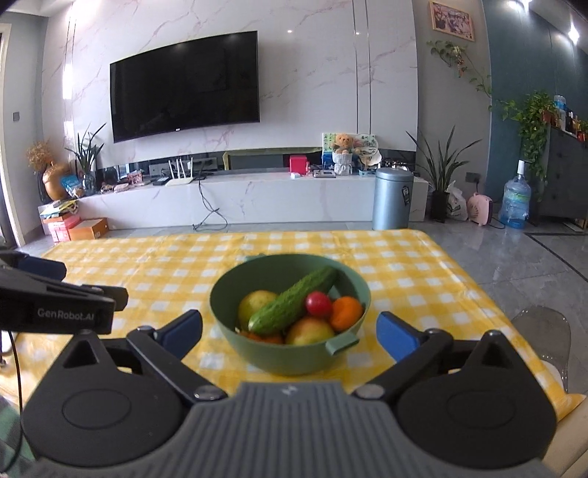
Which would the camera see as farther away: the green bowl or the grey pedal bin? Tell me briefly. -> The grey pedal bin is further.
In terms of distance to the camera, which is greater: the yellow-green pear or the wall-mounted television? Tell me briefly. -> It's the wall-mounted television.
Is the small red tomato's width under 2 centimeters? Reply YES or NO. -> NO
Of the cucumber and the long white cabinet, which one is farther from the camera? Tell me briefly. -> The long white cabinet is the more distant one.
